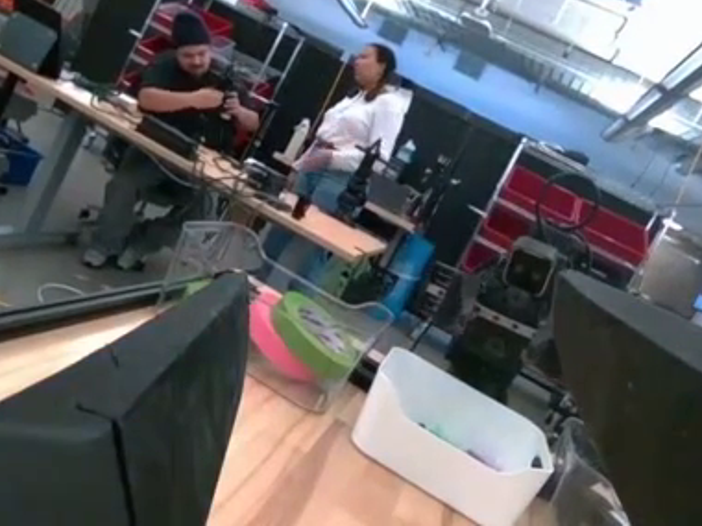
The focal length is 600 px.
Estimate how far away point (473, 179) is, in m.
4.62
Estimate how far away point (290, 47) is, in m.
4.76
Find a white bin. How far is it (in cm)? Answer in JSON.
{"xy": [423, 403], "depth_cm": 71.2}
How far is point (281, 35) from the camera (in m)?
4.79
